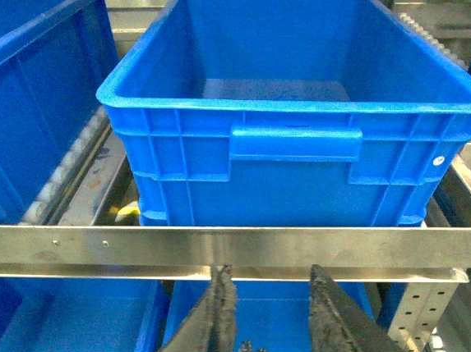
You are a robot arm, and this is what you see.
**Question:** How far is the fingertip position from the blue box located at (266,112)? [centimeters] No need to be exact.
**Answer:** Around 18 cm.

